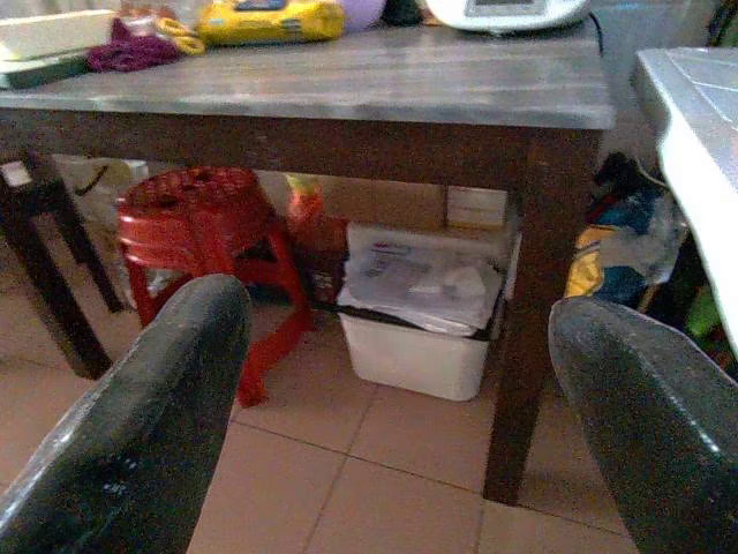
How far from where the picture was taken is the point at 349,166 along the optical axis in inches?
20.71

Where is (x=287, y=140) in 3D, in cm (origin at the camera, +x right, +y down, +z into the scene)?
(-9.7, -15.3, 52.9)

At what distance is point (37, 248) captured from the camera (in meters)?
0.975

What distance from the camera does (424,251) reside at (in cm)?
105.0

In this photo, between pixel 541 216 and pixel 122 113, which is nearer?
pixel 541 216

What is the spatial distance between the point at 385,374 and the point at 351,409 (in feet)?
0.356

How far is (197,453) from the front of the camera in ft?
0.238

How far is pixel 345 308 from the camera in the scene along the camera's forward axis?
955 millimetres

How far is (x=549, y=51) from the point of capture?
1.992ft

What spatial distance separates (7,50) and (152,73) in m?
0.239

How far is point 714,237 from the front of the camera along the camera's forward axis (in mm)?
265

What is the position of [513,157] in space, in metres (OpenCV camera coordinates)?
(0.136, -0.114, 0.453)

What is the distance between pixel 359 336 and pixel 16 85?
70.7 centimetres

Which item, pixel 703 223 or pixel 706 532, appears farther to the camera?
pixel 703 223

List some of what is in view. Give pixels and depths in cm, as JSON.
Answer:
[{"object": "red stool", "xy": [195, 219], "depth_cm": 87.0}, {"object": "white bin", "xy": [421, 336], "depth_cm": 92.6}]

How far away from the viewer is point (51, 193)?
112.7 cm

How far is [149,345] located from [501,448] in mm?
771
